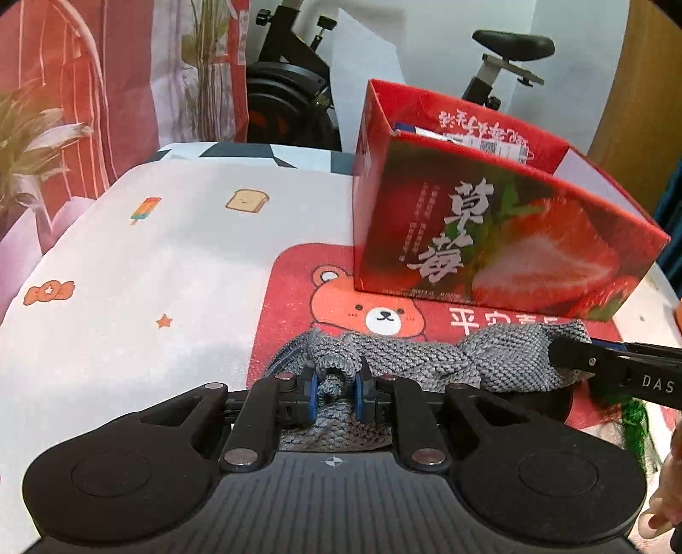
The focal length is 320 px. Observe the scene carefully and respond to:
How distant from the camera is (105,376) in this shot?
0.166 meters

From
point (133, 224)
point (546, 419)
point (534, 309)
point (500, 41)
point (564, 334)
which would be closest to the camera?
point (546, 419)

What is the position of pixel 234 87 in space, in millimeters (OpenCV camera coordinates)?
(-238, -468, 615)

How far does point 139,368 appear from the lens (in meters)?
0.177

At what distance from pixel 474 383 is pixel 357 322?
0.323ft

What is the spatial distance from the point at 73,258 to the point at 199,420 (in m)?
0.282

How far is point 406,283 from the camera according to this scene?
0.241 m

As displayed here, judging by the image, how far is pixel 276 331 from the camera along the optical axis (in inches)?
8.50

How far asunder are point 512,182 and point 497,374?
0.118m

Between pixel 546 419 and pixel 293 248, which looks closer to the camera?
pixel 546 419

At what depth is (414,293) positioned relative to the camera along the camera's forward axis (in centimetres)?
24.9

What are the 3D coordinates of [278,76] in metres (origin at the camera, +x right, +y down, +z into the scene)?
(-0.157, -0.581, 0.735)

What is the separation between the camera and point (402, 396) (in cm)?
8.6

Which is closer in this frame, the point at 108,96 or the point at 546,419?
the point at 546,419

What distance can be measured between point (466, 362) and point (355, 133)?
0.733 meters

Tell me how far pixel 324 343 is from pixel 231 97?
68.9cm

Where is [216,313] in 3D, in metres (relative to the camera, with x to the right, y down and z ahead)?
(-0.086, 0.020, 0.219)

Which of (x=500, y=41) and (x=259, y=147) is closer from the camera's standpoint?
(x=259, y=147)

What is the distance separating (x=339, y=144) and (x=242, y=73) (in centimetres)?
33.4

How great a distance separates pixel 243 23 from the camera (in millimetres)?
534

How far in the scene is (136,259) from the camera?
0.243 metres

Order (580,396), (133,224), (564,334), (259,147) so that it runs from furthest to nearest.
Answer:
(259,147) > (133,224) > (580,396) > (564,334)

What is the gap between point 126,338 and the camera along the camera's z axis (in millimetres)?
190
